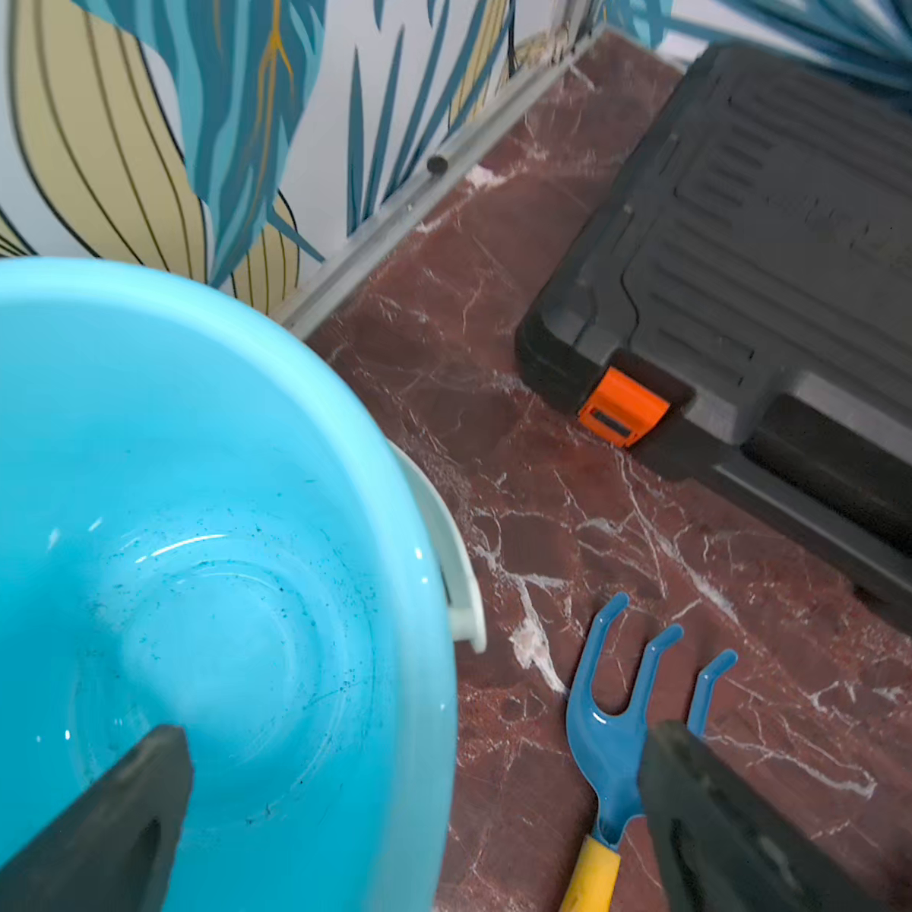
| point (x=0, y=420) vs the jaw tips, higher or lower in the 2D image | Higher. |
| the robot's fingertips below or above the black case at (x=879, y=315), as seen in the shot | Below. |
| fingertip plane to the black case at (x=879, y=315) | 218 millimetres. |
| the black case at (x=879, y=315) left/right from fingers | Right: 254 millimetres. |
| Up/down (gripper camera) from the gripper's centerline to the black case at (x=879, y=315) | Up. |
